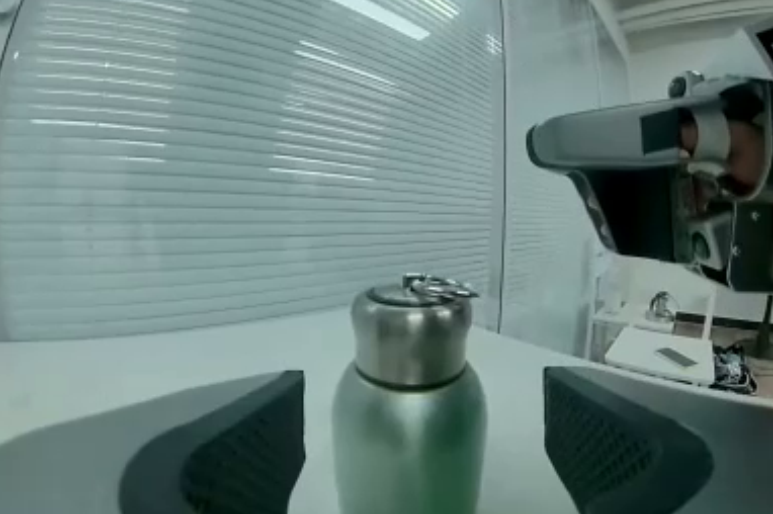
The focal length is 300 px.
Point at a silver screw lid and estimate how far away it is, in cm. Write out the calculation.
Pixel: (411, 334)
Endpoints: (352, 322), (466, 341)
Apparent span = √((466 − 352)² + (341 − 322)²) = 116 px
Actual span ≈ 4.9 cm
Distance = focal length × actual span / apparent span = 300 × 4.9 / 116 = 12.7 cm
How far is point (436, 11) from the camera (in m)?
0.69
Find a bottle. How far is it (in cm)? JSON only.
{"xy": [407, 454], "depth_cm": 11.2}
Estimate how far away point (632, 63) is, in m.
2.49
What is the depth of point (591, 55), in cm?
158.0
